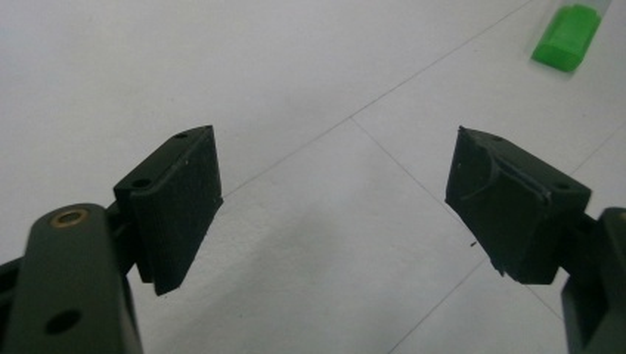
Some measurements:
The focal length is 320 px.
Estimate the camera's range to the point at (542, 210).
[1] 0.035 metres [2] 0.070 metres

[2]

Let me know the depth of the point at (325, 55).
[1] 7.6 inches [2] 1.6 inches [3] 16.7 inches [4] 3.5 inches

[1]

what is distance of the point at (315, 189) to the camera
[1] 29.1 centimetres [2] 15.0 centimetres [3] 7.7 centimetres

[2]

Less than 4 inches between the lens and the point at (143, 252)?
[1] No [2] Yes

[2]

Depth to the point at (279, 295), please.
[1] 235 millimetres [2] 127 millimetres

[2]

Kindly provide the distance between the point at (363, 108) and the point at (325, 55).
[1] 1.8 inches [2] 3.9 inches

[1]

